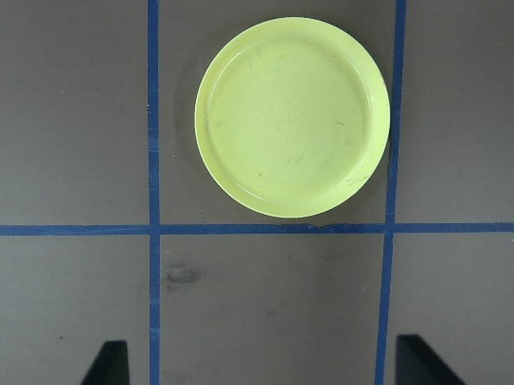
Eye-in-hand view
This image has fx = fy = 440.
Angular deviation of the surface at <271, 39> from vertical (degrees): 66
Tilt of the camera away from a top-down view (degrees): 12
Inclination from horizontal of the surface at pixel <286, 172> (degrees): 2
